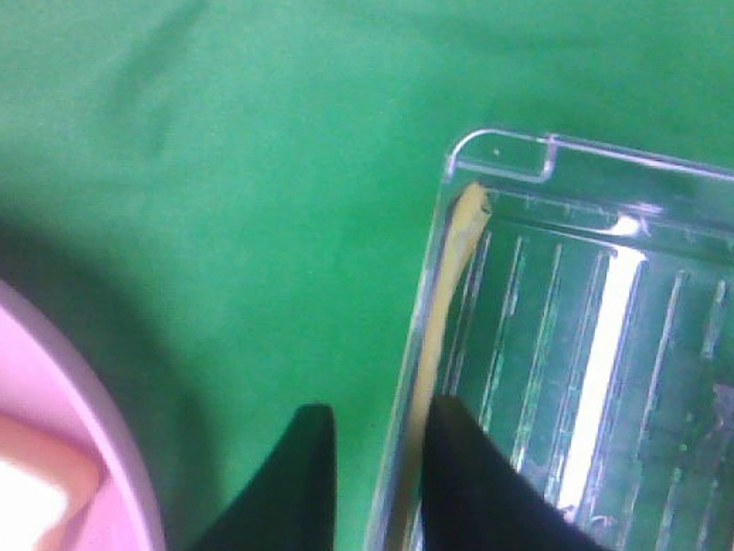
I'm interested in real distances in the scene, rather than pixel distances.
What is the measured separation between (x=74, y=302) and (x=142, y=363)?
0.96 inches

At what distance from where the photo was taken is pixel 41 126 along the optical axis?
7.41 inches

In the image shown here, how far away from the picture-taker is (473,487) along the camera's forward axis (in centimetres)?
8.8

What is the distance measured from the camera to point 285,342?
19.4cm

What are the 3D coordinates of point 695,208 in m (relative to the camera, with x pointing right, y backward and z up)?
(0.088, -0.192, 0.018)

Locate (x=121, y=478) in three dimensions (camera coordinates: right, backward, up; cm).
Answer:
(-5.6, -16.2, -4.6)

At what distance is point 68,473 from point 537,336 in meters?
0.126

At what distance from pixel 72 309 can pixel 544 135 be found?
0.135 m

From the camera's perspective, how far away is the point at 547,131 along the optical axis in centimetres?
19.0

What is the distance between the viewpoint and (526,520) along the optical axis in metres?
0.081

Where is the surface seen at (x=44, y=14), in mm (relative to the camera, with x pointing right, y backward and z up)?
(-84, -186, 68)

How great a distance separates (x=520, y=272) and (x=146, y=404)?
0.108 m

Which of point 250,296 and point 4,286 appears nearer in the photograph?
point 4,286

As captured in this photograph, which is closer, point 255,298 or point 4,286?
point 4,286

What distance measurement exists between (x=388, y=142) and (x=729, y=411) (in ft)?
0.389

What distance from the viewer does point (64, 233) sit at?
7.52 inches

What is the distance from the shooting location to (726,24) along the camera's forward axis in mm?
188

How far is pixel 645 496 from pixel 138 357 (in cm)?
14.4

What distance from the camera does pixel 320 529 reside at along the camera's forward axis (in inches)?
3.77

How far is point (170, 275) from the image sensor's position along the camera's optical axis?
0.630 ft
